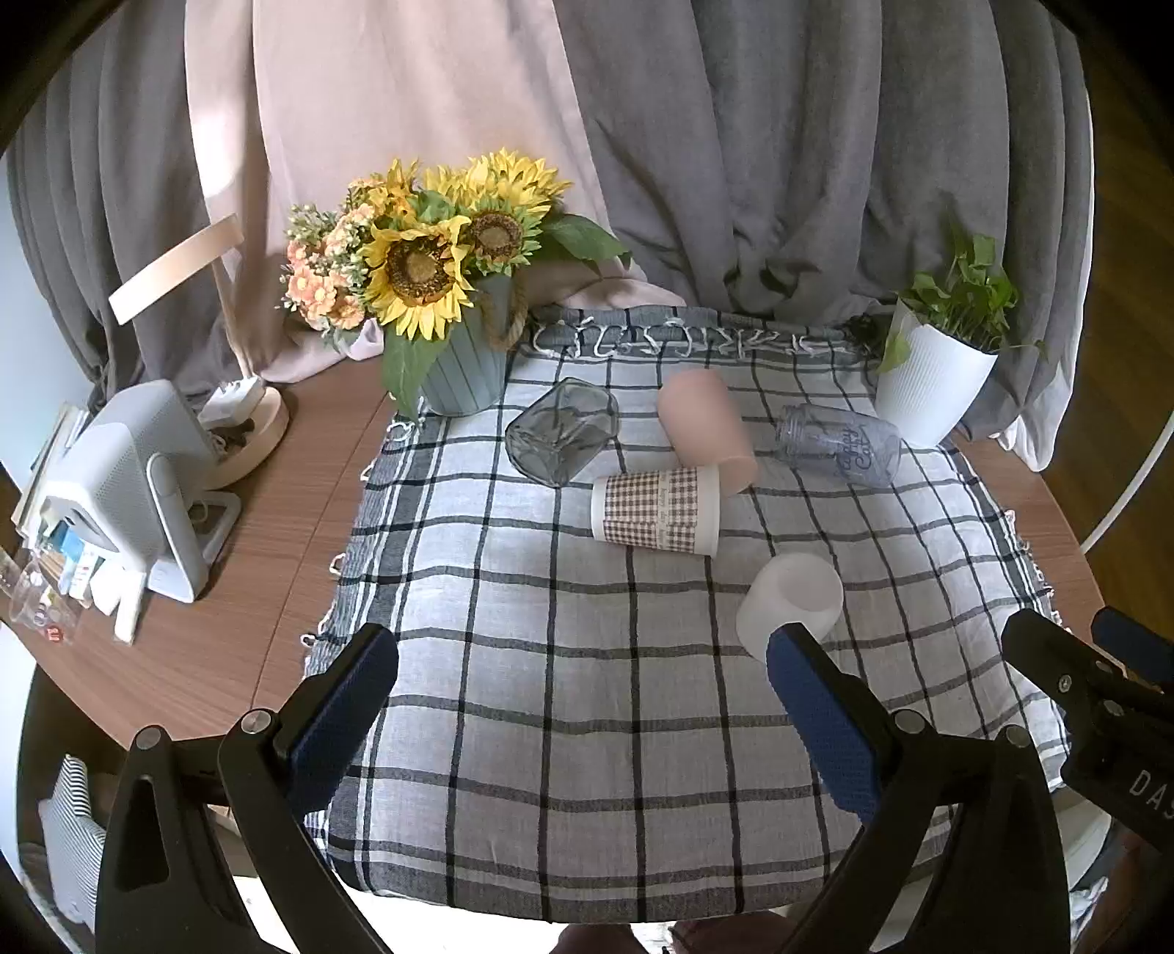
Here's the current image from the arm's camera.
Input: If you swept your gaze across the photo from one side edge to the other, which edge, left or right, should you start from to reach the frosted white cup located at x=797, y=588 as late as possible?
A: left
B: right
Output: A
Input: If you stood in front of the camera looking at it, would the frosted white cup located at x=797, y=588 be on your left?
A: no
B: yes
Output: B
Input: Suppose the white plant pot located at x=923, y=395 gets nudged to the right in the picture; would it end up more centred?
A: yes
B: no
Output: B
